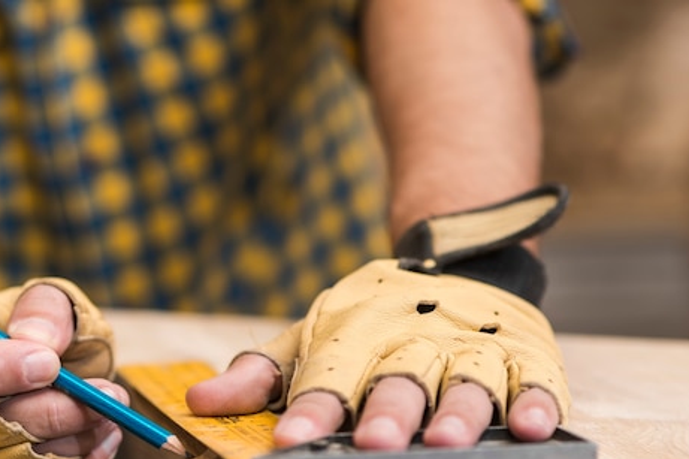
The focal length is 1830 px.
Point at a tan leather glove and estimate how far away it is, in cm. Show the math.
Location: (435, 314)
Edges: (283, 371), (543, 275)
Size in pixels = sqrt((543 - 283)**2 + (371 - 275)**2) = 277 px
True size ~ 11.0 cm
Depth = focal length * true size / size in pixels = 1830 * 11.0 / 277 = 72.7 cm
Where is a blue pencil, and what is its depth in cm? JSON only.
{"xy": [63, 376], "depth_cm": 68.9}
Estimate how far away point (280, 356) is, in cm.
73.0
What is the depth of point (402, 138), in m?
0.957
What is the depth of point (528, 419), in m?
0.641
